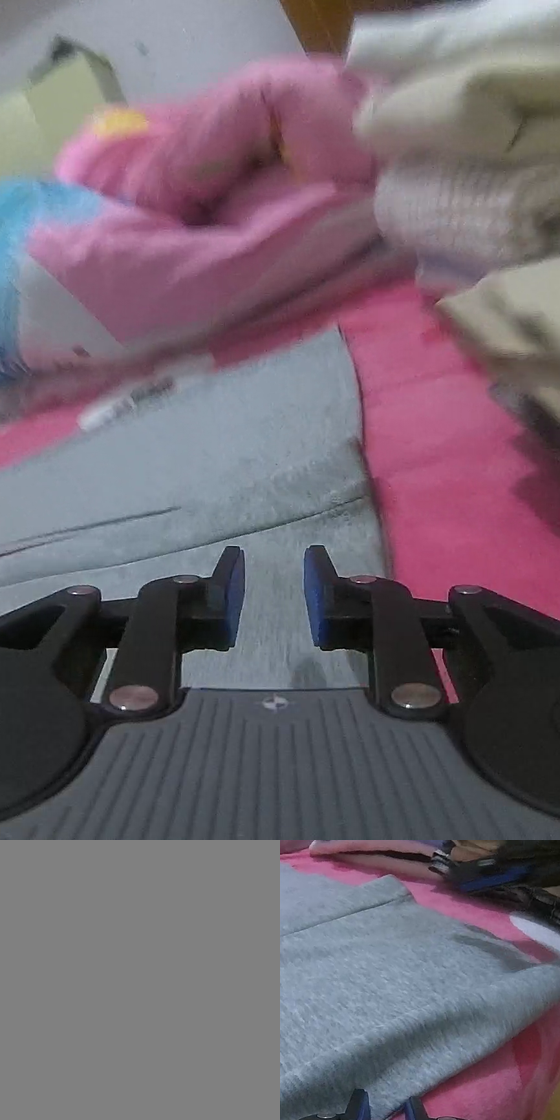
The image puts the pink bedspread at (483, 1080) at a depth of 8 in.
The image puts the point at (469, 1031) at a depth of 8 in.
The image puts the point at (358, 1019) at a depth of 8 in.
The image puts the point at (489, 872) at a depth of 11 in.
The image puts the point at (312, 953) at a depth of 10 in.
